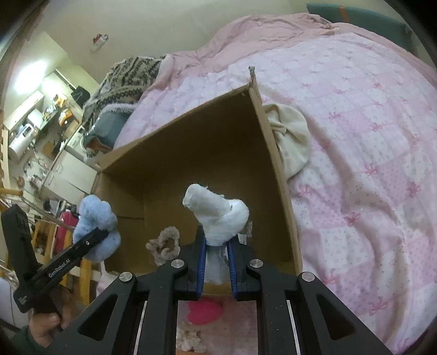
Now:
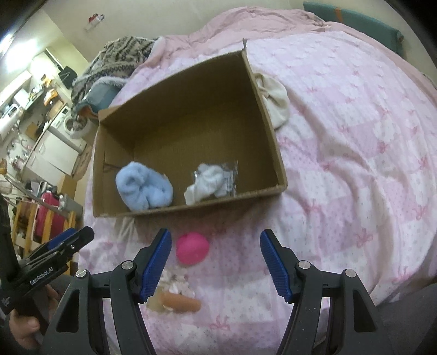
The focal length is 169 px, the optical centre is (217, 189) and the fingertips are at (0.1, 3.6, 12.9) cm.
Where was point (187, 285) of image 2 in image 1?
[199, 341]
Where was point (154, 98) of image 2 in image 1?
[159, 143]
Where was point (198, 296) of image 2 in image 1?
[209, 350]
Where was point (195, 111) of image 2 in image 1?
[203, 155]
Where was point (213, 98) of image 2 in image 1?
[222, 142]
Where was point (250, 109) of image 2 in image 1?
[264, 154]
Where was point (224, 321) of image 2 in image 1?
out of view
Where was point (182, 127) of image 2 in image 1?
[191, 174]
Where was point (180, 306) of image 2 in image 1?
out of view
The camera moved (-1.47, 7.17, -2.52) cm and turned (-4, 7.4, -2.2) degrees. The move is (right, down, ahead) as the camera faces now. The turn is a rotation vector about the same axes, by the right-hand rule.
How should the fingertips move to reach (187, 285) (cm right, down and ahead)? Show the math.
In image 1: (199, 341)
Lens distortion: too large to triangulate
Depth ~ 20.4 cm
Right of the camera ~ -4.1 cm
Down from the camera ~ 13.3 cm
From the fingertips = (right, down, depth) - fingertips = (-4.1, 13.3, 20.4) - (0.1, 3.6, 12.9) = (-4.2, 9.7, 7.5) cm
Would closing now pinch that exact spot? no
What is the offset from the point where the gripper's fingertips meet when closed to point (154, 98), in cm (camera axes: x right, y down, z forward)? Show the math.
In image 1: (159, 143)
Lens distortion: too large to triangulate
Depth ~ 23.3 cm
Right of the camera ~ -10.2 cm
Down from the camera ~ -14.9 cm
From the fingertips = (right, down, depth) - fingertips = (-10.2, -14.9, 23.3) - (0.1, 3.6, 12.9) = (-10.3, -18.5, 10.4) cm
Would closing now pinch that exact spot? no
